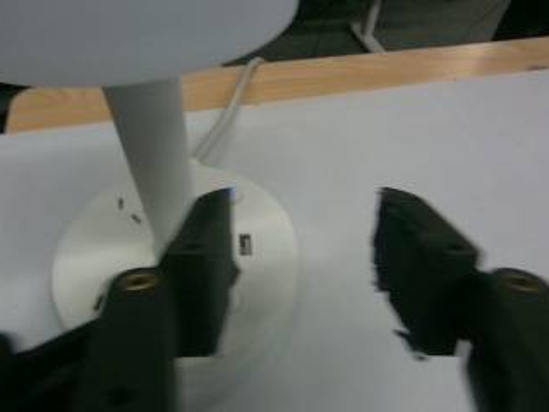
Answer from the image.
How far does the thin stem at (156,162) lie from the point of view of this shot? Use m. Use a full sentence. The range from the camera to the thin stem at (156,162) is 0.13 metres.
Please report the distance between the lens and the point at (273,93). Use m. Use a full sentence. The camera is separated from the point at (273,93) by 0.35 metres.
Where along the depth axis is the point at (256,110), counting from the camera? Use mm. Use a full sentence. From the lens, the point at (256,110) is about 303 millimetres away.
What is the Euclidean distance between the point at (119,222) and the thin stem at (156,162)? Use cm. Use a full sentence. A string stretched from the point at (119,222) to the thin stem at (156,162) would measure 8 centimetres.
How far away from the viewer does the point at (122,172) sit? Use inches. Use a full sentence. In this image, the depth of the point at (122,172) is roughly 10 inches.
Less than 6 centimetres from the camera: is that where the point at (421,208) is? no
